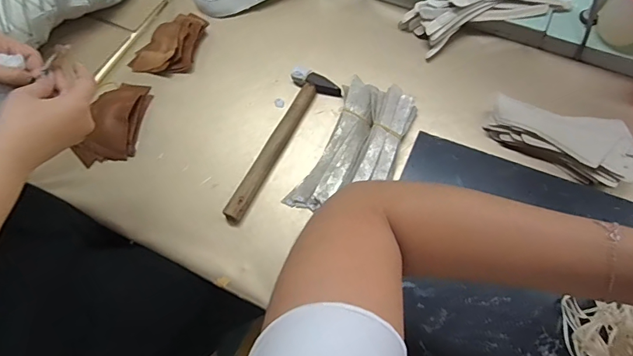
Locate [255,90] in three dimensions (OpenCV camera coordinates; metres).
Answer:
(-0.094, -0.139, 0.661)

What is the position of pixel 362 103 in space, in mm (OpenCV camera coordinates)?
(69, -110, 598)

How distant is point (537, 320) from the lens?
456 millimetres

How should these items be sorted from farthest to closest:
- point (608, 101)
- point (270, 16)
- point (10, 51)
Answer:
point (270, 16)
point (608, 101)
point (10, 51)

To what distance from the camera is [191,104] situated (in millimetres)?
669

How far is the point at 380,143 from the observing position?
567 millimetres

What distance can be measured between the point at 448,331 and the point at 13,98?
1.638ft

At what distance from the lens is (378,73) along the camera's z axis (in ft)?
2.10

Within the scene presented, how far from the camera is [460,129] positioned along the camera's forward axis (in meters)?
0.59

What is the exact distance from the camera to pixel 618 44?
0.60m

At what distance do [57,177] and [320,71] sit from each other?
1.350 ft

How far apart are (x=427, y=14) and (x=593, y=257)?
1.601 feet

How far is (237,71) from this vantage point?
0.68 m

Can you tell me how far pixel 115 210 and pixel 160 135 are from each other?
0.13 m

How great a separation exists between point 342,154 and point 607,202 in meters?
0.34

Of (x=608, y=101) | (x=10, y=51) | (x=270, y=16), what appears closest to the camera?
(x=10, y=51)

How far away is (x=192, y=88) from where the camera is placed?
0.68 m

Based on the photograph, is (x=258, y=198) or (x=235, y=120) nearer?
(x=258, y=198)

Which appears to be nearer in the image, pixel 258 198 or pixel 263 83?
pixel 258 198

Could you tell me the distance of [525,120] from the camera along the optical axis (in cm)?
53.2

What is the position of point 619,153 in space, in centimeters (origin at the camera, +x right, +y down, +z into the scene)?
(40.0, -3.2, 51.0)

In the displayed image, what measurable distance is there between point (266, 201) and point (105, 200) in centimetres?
22.6

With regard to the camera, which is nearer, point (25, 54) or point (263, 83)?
point (25, 54)
